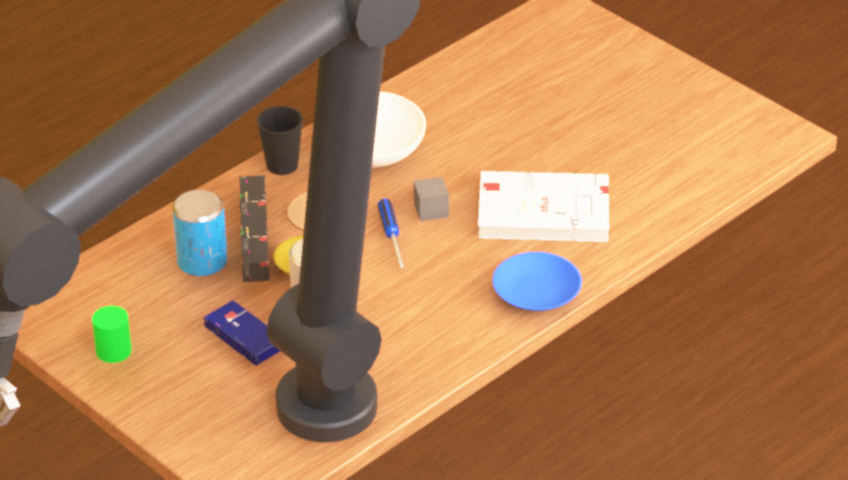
- Is the box at x=241, y=332 less than 6m away from where the picture was taken? Answer yes or no.
- Yes
- i need the depth for the cylinder at x=111, y=334
- 3.51m
- Along the viewing direction, how far away is the spot at pixel x=222, y=198?
- 3.83m
- Give the depth of the book at x=544, y=206 relative to the camera.
- 3.77m
- Let me know the depth of the block at x=431, y=199.
- 3.76m
- Give me the range from the camera to the spot at pixel x=585, y=225.
- 3.73m
- Tell me if the spot at pixel x=365, y=460 is beyond 1.4m from the camera. Answer yes or no.
- Yes
- Okay, the spot at pixel x=223, y=466 versus the spot at pixel x=109, y=162: which one's closer to the camera?
- The spot at pixel x=109, y=162
